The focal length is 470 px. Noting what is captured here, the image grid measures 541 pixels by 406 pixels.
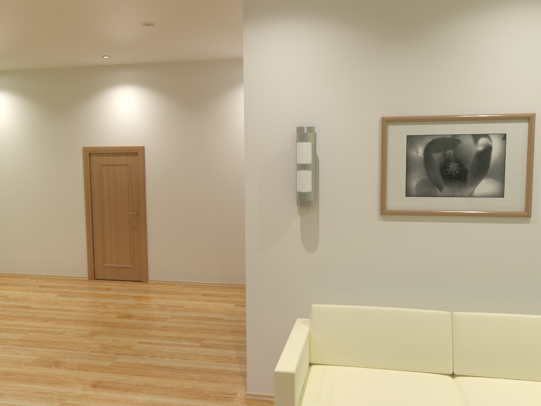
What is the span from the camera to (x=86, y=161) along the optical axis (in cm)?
733

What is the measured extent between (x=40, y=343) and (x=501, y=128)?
4.73 meters

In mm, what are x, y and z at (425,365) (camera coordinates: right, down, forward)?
(994, 1038, 3004)

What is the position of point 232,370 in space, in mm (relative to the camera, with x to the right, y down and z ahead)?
(-344, 1507, 4209)

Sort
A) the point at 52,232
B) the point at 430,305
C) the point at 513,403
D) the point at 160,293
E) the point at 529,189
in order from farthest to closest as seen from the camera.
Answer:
the point at 52,232 → the point at 160,293 → the point at 430,305 → the point at 529,189 → the point at 513,403

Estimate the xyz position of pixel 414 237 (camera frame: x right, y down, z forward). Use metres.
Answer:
(1.03, 0.24, 3.36)

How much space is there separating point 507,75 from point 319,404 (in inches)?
95.8

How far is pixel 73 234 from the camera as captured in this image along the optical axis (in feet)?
24.6

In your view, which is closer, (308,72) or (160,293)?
(308,72)

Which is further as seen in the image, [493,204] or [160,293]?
[160,293]

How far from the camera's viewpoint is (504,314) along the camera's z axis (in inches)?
118

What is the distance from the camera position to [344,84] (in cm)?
336

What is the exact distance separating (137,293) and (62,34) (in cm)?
354

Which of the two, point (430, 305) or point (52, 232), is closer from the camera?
point (430, 305)

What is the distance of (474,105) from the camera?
3200 millimetres

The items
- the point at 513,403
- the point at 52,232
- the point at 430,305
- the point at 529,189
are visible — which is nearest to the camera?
the point at 513,403

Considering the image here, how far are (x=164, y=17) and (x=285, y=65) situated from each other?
2.04 m

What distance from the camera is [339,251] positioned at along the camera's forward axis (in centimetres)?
347

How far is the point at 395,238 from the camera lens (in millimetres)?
3383

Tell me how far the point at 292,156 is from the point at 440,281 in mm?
1392

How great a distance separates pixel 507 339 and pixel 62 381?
351 centimetres

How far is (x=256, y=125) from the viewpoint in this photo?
351 cm

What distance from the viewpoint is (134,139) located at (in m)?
7.16
